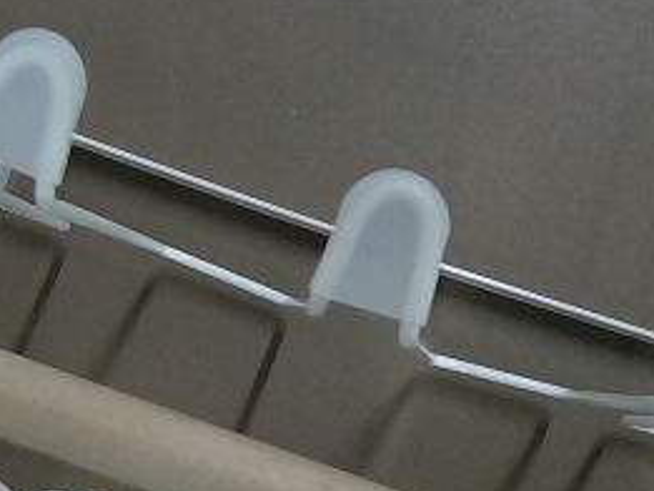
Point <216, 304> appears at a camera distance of 0.357 m.
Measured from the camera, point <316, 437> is 0.352 m away.
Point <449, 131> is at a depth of 0.365 m.
